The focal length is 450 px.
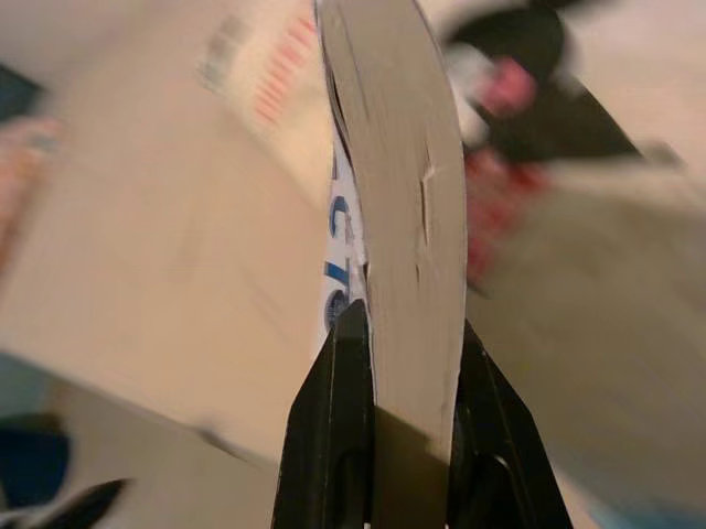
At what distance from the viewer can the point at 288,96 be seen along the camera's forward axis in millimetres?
436

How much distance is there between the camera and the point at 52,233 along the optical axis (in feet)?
2.841

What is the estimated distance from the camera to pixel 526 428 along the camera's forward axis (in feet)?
0.218

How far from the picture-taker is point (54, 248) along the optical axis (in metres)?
0.845

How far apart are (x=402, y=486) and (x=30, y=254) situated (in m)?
1.045

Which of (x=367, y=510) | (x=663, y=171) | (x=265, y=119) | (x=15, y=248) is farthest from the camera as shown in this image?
(x=15, y=248)

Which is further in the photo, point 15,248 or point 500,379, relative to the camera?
point 15,248

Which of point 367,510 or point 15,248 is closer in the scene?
point 367,510

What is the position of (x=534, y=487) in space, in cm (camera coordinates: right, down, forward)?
(2.5, 3.2, 6.1)

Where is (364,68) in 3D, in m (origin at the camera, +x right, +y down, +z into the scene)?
(0.002, -0.030, 0.070)

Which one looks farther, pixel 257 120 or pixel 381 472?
pixel 257 120

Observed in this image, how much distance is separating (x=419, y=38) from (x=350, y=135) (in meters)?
0.019

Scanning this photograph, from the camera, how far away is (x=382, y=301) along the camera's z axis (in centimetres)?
6.8

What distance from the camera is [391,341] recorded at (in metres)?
0.067

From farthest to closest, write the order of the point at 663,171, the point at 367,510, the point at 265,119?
the point at 265,119 > the point at 663,171 > the point at 367,510

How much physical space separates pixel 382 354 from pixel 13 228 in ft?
3.979

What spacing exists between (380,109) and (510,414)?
0.051m

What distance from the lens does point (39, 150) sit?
1.048 meters

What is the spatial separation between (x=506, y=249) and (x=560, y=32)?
0.153 meters

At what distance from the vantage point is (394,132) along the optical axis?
0.228 ft

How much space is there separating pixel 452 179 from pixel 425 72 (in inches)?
0.69

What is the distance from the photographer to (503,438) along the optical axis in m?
0.064

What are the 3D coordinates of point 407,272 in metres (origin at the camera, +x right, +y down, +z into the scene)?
(0.008, 0.002, 0.068)
